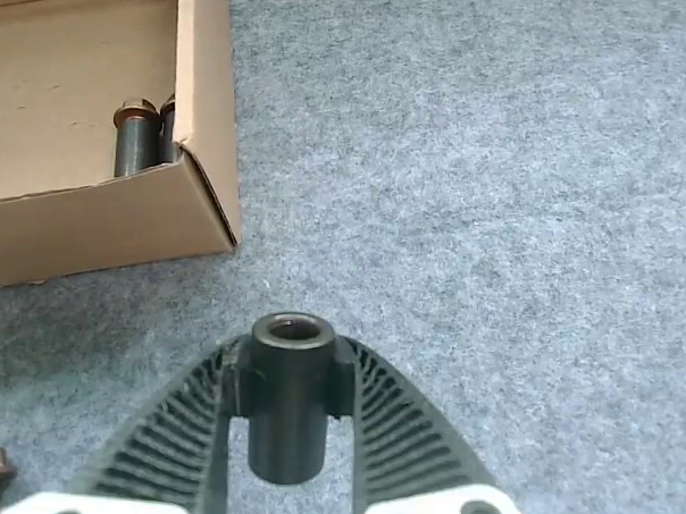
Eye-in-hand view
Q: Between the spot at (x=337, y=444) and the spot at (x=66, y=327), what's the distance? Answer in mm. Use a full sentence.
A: distance from the spot at (x=337, y=444) to the spot at (x=66, y=327) is roughly 119 mm
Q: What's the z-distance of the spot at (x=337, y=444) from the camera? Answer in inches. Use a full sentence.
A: In camera coordinates, the spot at (x=337, y=444) has a depth of 6.9 in.
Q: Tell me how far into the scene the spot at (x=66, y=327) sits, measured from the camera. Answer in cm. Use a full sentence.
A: Along the camera's viewing axis, the spot at (x=66, y=327) is 20.7 cm out.
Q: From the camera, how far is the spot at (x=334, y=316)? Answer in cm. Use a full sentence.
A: The camera is separated from the spot at (x=334, y=316) by 19.7 cm.
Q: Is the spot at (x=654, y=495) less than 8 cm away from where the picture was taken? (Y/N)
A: N
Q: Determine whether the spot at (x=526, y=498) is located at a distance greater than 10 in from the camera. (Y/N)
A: N
